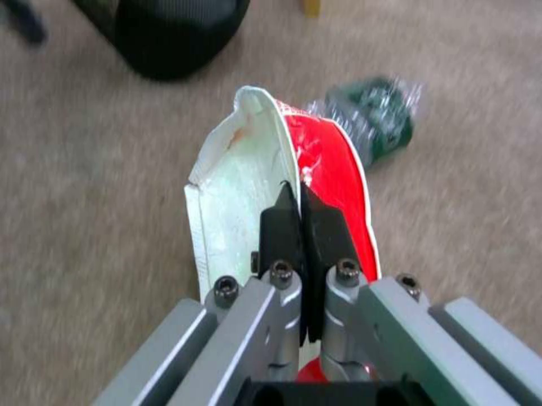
* **the surface at (180, 217) distance from lens:** 8.6 inches
* **distance from the surface at (400, 105) to the surface at (489, 345):** 8.0 inches
* **distance from camera to the surface at (489, 345):** 2.6 inches
* **viewer distance to the surface at (296, 273):** 3.7 inches
* **point-to-point distance the surface at (180, 217)–the surface at (296, 273):** 5.9 inches
* **the surface at (529, 106) to the surface at (114, 115) dist:** 19.6 inches
